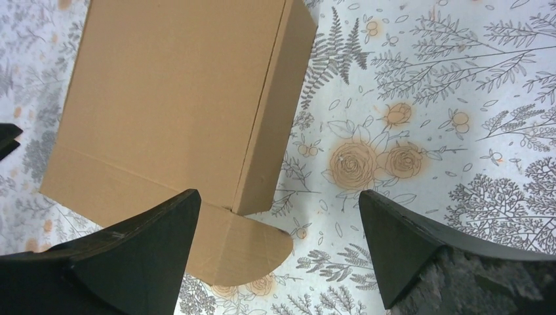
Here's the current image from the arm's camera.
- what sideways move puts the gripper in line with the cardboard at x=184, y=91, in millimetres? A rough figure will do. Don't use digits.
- Left: eighty-four millimetres.
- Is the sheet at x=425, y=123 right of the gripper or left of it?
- Right.
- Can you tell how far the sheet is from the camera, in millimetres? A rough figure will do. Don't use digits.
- Two hundred twenty-five millimetres.
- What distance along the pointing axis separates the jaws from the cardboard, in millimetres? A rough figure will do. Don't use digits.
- One hundred twenty-four millimetres.
